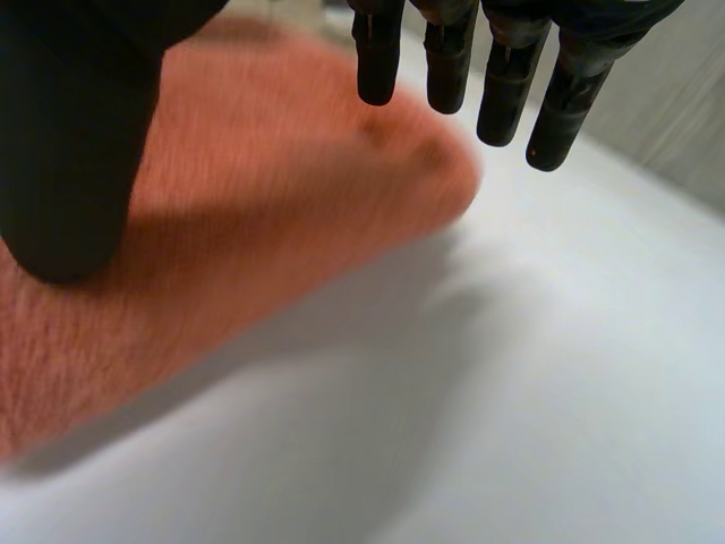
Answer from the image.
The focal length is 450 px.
Query: Check the photo: how much farther is point column 612, row 260 than point column 369, row 511, in centimetres?
Result: 15.6 cm.
Query: Compute the depth of point column 147, row 518 in camera coordinates. Answer in centimetres.
Result: 10.0 cm.
Query: Using depth, how far is point column 156, row 499 from point column 165, row 390, in centimetres?
Result: 3.0 cm.
Query: What's the depth to point column 156, row 499, in centimetres?
Result: 10.4 cm.
